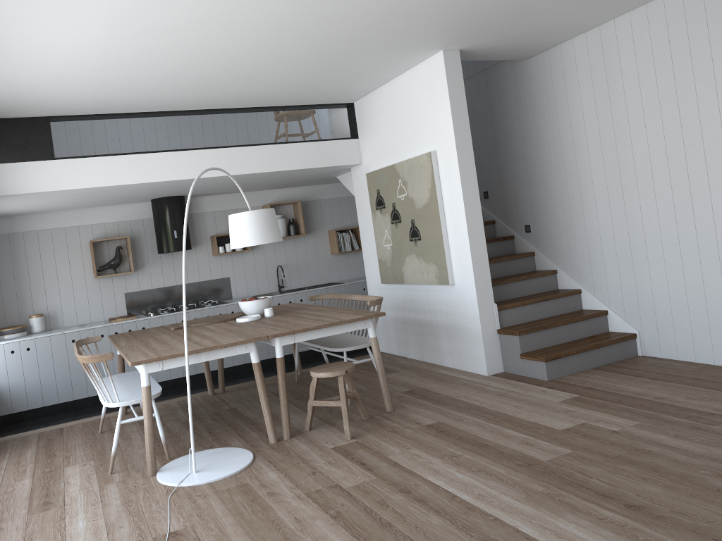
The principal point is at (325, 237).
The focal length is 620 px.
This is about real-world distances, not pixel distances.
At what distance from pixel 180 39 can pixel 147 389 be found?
7.72ft

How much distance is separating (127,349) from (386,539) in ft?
8.51

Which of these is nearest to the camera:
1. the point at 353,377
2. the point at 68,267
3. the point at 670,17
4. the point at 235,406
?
the point at 670,17

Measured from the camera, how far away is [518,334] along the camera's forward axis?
17.0 ft

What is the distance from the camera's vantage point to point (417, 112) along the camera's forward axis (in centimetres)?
586

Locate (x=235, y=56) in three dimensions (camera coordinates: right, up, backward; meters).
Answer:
(-0.69, 1.39, -4.77)

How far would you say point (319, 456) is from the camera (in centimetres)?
393

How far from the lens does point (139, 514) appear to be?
135 inches

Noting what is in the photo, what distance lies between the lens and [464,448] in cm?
373

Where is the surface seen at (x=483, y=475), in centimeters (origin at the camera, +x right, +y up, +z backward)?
(84, -126, -329)

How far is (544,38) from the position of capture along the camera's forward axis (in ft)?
18.0

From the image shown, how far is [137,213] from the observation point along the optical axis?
7863 millimetres

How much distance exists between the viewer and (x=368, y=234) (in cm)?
708

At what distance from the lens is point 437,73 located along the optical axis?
5.49m

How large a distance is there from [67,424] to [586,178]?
5.25 m

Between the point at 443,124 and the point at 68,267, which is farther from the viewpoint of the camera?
the point at 68,267

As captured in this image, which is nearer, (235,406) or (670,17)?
(670,17)

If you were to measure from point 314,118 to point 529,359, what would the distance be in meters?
3.44

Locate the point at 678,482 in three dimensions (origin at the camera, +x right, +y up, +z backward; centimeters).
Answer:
(165, -115, -291)

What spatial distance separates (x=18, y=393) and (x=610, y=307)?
6.06m

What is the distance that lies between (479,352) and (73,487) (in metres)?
3.34

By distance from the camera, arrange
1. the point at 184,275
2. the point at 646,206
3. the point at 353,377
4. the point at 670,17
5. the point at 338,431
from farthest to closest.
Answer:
the point at 353,377 → the point at 646,206 → the point at 670,17 → the point at 338,431 → the point at 184,275

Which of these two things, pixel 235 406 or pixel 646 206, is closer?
pixel 646 206
